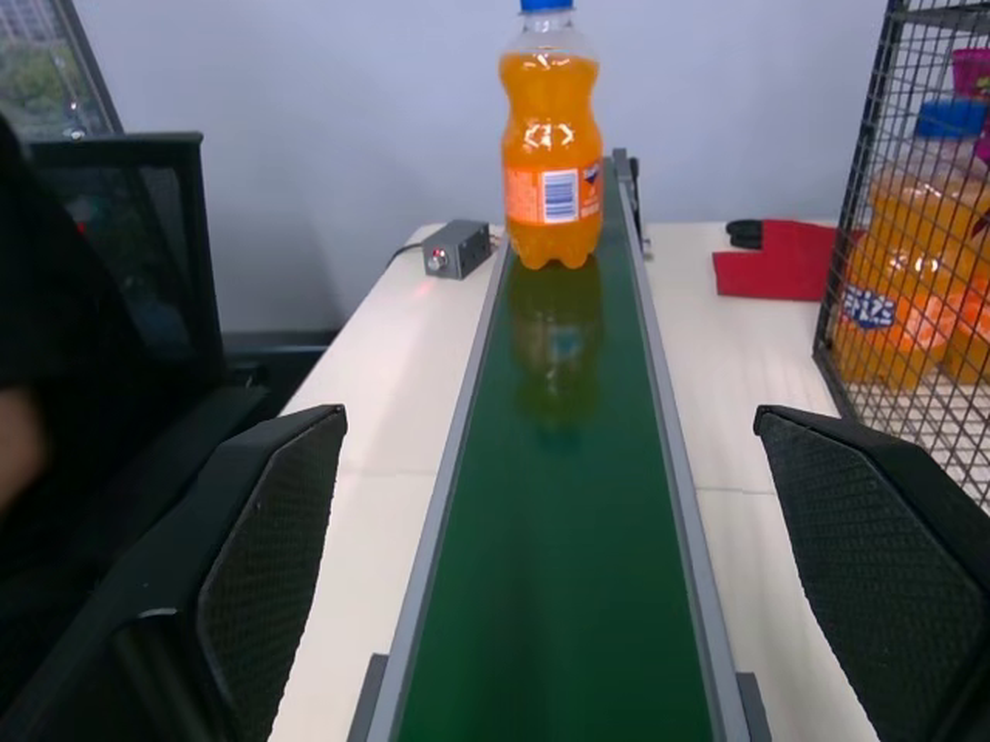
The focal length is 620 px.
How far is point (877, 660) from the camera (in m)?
0.071
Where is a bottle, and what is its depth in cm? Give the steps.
Position in the image: (551, 146)
Edges: (503, 135), (598, 133)
Size in the image = sqrt((598 - 503)^2 + (135 - 133)^2) = 95 px
True size ≈ 5.9 cm
Distance from the camera = focal length * true size / size in the image = 620 * 5.9 / 95 = 38.5 cm
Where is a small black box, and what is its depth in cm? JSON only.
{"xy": [457, 248], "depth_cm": 59.7}
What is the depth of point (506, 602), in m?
0.183
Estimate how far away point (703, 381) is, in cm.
40.5
